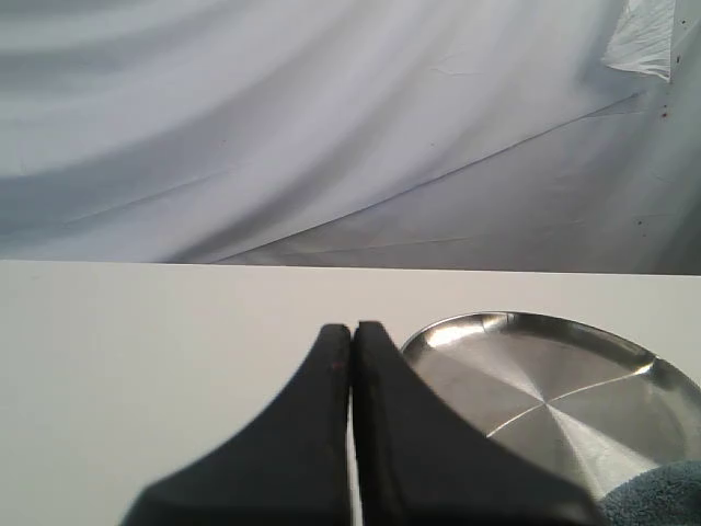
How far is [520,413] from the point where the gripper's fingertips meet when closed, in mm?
329

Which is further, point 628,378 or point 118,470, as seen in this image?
point 628,378

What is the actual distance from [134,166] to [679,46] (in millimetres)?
1054

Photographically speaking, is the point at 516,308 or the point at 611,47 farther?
the point at 611,47

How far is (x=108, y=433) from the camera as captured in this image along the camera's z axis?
394 mm

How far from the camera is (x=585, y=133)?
3.659ft

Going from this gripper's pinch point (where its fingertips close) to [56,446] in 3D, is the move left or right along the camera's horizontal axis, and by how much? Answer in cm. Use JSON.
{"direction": "left", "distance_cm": 20.5}

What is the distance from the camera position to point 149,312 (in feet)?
1.79

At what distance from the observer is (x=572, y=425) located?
40.1 centimetres

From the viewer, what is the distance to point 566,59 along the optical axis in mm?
1047

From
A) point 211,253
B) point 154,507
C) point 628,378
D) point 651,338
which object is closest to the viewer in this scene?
point 154,507

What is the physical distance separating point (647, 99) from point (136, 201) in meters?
1.03

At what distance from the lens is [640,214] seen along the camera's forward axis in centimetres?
120.4

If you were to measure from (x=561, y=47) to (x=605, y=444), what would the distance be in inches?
33.73

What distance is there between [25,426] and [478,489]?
1.422 feet

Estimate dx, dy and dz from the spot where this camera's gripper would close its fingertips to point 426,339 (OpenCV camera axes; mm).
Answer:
(68, 57, 359)

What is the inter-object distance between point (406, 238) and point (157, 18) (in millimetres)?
644

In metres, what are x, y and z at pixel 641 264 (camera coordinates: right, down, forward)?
(0.680, 0.060, 1.264)

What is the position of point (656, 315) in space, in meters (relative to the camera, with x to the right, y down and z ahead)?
(0.327, 0.081, 0.579)

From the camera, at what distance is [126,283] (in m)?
0.60

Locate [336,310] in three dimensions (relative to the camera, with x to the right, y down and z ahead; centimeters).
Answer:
(-1.2, 7.6, 56.6)

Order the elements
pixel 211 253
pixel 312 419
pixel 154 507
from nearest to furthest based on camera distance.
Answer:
pixel 154 507, pixel 312 419, pixel 211 253

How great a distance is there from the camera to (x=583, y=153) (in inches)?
44.91

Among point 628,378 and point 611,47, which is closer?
point 628,378

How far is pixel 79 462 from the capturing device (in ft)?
1.21

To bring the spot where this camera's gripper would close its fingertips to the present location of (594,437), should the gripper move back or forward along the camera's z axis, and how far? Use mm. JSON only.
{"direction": "forward", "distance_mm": 269}

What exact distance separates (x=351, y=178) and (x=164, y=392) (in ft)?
2.41
